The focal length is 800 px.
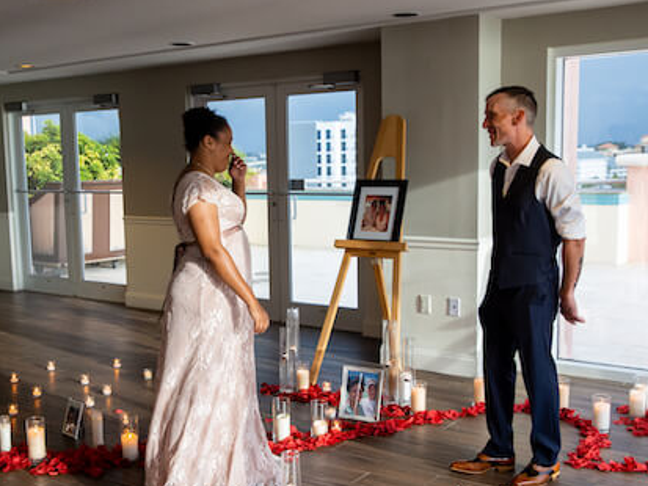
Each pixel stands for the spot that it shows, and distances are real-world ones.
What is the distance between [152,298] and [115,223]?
1113 mm

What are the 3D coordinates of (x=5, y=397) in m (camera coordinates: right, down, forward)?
(-2.05, 1.00, 5.01)

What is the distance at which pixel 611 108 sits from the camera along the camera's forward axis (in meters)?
5.31

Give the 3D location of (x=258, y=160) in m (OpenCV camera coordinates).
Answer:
(-0.60, -0.75, 7.28)

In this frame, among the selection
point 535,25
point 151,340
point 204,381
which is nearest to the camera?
point 204,381

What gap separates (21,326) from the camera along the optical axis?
7.17 m

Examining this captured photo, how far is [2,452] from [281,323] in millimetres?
3576

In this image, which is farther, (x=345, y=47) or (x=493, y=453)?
(x=345, y=47)

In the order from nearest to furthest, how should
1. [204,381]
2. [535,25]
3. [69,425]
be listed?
[204,381]
[69,425]
[535,25]

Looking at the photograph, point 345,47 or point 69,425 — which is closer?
point 69,425

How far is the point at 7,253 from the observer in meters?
9.23

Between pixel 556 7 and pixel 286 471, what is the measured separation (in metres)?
3.60

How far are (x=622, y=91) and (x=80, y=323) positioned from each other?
4913mm

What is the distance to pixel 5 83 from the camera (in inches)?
346

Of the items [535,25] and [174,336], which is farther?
[535,25]

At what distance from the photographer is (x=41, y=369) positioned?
5680 mm

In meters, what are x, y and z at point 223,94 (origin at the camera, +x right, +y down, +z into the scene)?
(-0.93, -1.36, 7.38)

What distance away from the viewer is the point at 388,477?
371 cm

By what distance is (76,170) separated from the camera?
28.3ft

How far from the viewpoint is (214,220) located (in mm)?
3173

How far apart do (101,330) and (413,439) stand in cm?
371

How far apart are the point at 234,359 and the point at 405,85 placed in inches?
113

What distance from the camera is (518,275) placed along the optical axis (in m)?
3.42
